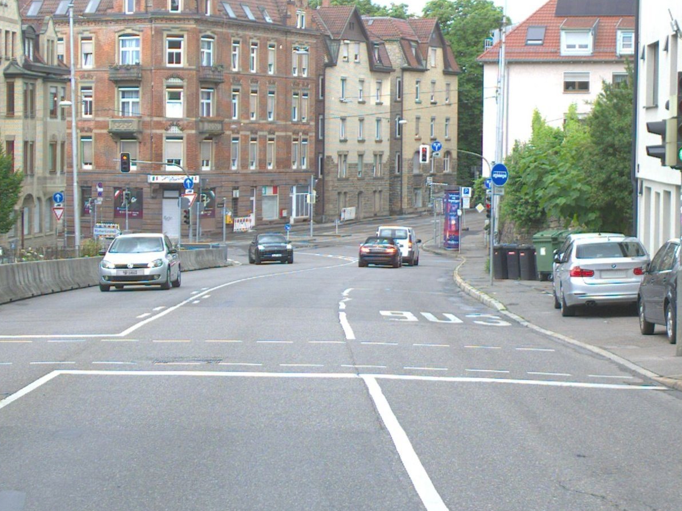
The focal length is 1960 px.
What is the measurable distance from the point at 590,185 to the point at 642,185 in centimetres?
181

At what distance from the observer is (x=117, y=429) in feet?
50.2

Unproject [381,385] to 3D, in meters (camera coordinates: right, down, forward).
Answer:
(0.42, 1.33, 20.11)

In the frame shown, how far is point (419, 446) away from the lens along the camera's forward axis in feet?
47.8

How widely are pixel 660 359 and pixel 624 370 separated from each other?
1549mm

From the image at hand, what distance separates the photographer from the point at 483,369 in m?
22.9

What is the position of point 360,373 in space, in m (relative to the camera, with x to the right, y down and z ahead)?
(0.22, 1.30, 21.77)

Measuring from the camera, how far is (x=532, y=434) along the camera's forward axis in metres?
15.7

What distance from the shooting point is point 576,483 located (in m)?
12.5

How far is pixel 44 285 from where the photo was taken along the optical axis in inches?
1806

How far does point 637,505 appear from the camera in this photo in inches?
455

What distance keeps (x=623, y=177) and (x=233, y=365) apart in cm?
2588

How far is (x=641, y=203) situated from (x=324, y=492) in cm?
3673

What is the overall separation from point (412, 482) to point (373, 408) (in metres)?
5.05

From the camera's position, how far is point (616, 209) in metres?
48.2

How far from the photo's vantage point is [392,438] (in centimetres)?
1492

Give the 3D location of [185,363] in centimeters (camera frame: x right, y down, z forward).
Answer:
(-182, 126, 2298)
